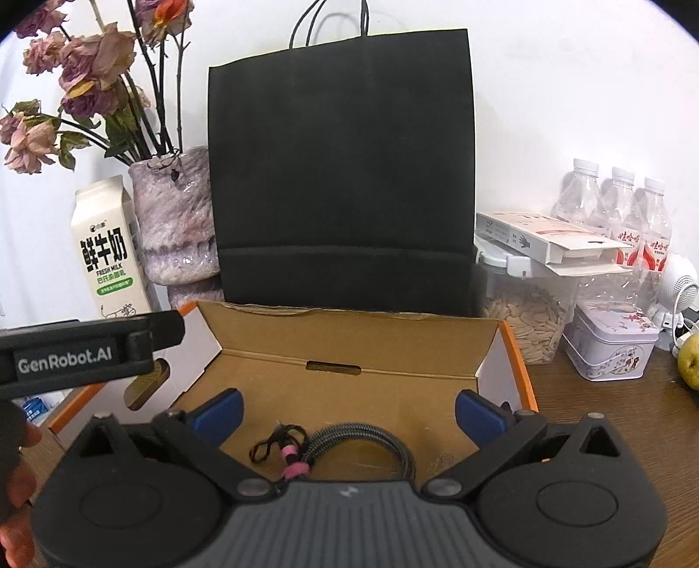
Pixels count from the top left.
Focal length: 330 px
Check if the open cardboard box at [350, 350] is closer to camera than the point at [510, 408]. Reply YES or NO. NO.
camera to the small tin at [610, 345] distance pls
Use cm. 25.4
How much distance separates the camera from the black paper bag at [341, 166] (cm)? 25.7
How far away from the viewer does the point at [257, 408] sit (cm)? 28.8
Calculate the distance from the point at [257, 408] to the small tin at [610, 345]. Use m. 0.361
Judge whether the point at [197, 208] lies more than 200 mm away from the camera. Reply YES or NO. YES.
